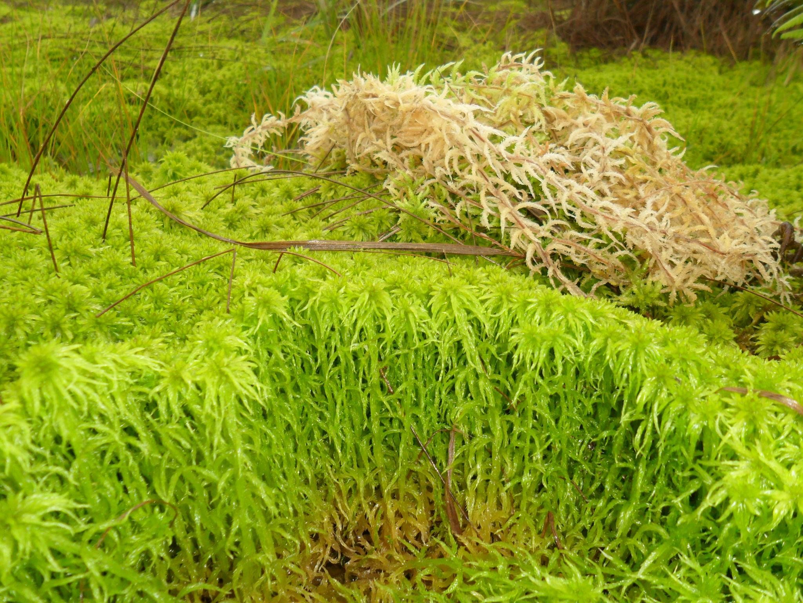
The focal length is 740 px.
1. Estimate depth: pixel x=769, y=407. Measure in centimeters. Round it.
19 cm.
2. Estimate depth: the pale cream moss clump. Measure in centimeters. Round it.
26 cm.
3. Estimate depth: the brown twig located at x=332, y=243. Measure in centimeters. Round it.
25 cm.
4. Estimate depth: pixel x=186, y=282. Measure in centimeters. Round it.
23 cm.
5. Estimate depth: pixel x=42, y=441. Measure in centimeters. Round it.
18 cm.
